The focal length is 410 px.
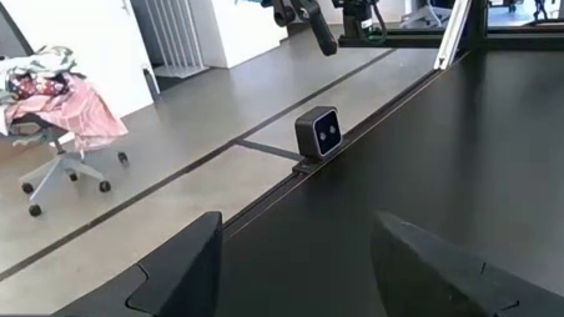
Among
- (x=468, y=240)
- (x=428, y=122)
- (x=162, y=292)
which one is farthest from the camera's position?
(x=428, y=122)

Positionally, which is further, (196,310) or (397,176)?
(397,176)

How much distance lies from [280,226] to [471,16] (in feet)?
1.916

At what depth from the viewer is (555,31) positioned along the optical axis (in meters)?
0.680

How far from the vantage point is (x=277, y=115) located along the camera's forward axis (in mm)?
2794

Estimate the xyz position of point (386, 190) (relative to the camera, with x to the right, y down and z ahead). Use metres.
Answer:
(0.095, 0.029, 0.374)

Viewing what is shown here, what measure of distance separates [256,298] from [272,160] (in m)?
1.911

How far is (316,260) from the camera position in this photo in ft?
1.025

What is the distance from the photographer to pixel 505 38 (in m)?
0.699

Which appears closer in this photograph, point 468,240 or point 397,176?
point 468,240

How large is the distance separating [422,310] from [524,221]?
0.899 ft

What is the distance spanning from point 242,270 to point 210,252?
0.800ft

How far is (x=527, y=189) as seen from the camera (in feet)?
1.112

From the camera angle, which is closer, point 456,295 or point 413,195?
point 456,295

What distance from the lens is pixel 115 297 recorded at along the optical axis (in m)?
0.061

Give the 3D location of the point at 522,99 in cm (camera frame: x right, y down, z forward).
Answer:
(28.4, -7.0, 49.1)

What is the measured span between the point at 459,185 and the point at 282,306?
19.2cm

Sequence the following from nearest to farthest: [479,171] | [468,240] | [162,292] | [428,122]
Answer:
[162,292], [468,240], [479,171], [428,122]

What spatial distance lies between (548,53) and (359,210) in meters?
0.471

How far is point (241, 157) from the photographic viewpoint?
2310 millimetres

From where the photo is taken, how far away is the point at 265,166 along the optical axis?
2161 mm

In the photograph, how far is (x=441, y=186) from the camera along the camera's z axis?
1.193 feet

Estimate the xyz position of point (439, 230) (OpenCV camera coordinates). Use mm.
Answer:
(122, 56, 319)
